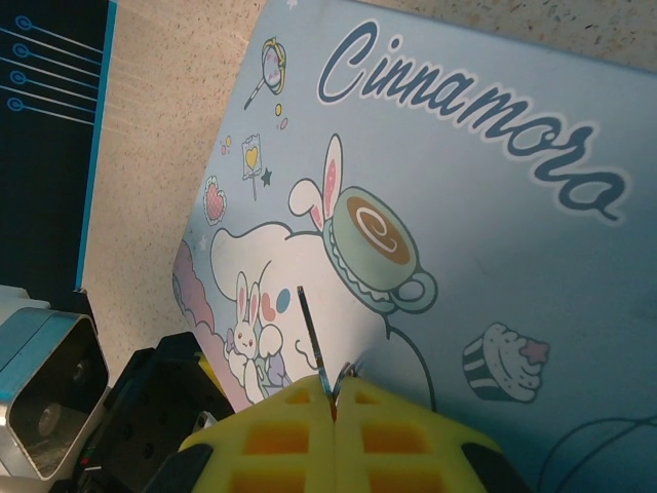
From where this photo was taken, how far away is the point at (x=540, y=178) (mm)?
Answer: It's 70 millimetres away.
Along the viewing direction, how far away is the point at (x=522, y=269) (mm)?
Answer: Roughly 72 millimetres.
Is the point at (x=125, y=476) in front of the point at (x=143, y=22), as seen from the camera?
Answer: Yep
